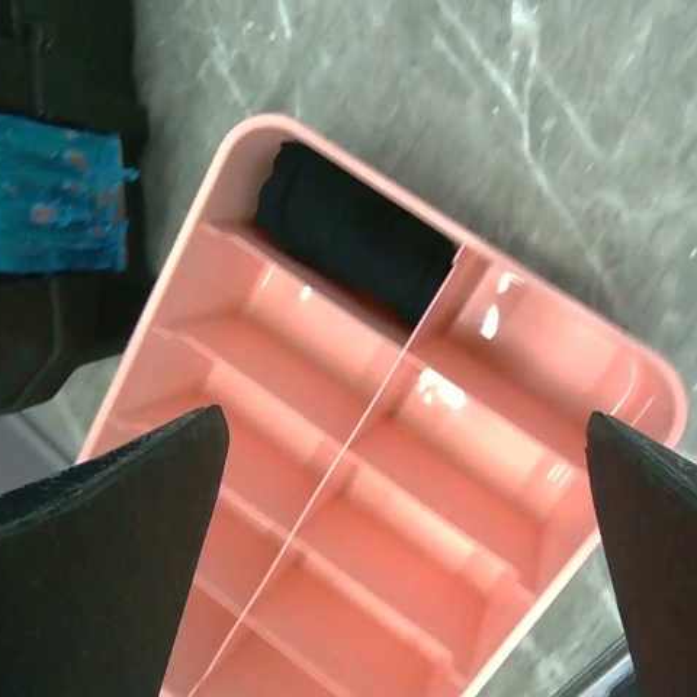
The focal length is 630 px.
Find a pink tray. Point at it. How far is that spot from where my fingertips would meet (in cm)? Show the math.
Where the fingertips would meet: at (403, 426), depth ≈ 14.9 cm
Pink tray: at (674, 400), depth ≈ 24.9 cm
Ahead = object depth - fingertip depth = 24.9 - 14.9 = 10.0 cm
Right of the fingertips ≈ 10.4 cm
Down from the fingertips ≈ 0.2 cm
Total distance = √(ahead² + right² + down²) = √(10.0² + 10.4² + 0.2²) = 14.4 cm
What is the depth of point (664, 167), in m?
0.314
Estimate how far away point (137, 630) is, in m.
0.106
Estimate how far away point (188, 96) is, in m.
0.375
